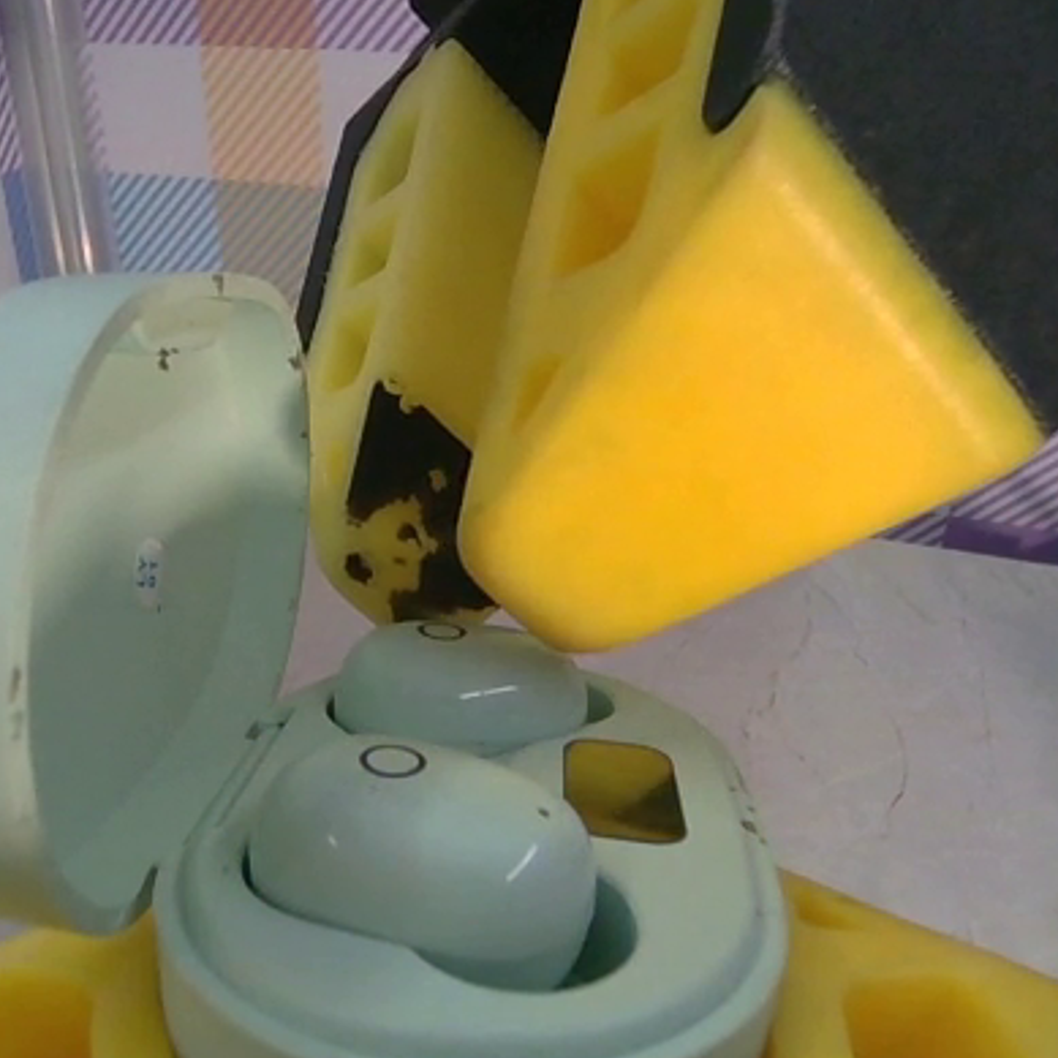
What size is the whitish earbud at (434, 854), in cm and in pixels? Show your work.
True span ≈ 2.0 cm
Endpoints: (268, 792), (591, 913)
Span in the image = √((591 - 268)² + (913 - 792)²) = 345 px
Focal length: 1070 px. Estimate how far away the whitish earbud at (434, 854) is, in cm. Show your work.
Depth = focal length × true span / span in the image = 1070 × 2.0 / 345 = 6.2 cm
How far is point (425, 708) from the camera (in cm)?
8.1
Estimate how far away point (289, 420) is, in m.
0.095
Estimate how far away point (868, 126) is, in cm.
6.7
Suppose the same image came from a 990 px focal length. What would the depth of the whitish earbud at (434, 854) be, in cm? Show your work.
Depth = focal length × true span / span in the image = 990 × 2.0 / 345 = 5.7 cm
